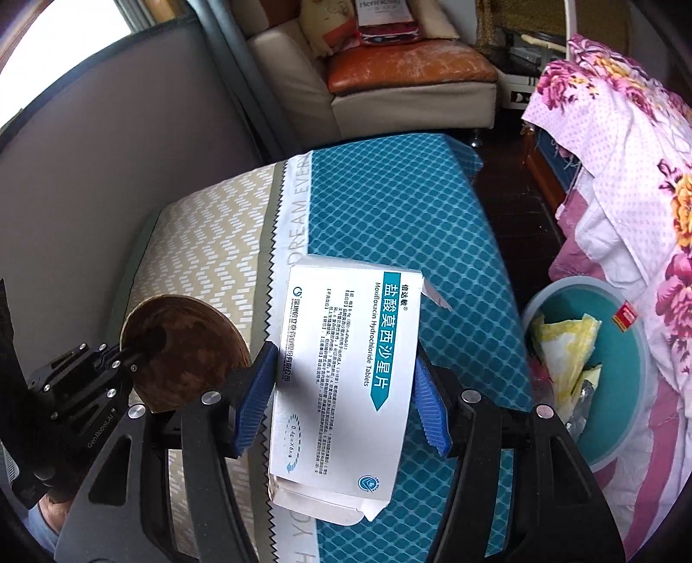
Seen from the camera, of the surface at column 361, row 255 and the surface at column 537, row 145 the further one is the surface at column 537, row 145.
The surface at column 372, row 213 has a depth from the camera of 0.280 m.
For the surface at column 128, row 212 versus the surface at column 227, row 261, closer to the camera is the surface at column 227, row 261.
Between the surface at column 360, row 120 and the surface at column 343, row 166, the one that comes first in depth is the surface at column 343, row 166.
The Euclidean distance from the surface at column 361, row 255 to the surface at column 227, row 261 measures 0.167 m.
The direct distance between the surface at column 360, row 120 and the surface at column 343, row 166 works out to 0.707 m.
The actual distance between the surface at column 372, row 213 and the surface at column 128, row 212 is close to 0.552 m.
